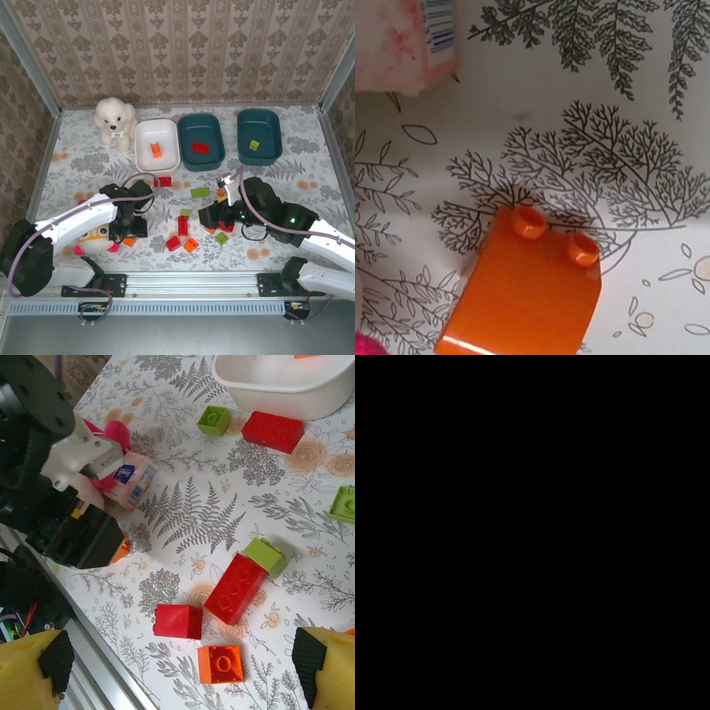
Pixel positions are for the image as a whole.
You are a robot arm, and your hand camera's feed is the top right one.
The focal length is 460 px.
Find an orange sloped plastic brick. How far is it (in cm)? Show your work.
Pixel: (522, 315)
Opposite edges: (470, 274), (587, 328)
Apparent span = √((587 - 470)² + (328 - 274)²) = 129 px
Physical span ≈ 3.1 cm
Depth = focal length × physical span / apparent span = 460 × 3.1 / 129 = 11.1 cm
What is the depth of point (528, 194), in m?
0.12
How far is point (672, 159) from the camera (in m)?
0.12
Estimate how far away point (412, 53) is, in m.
0.08
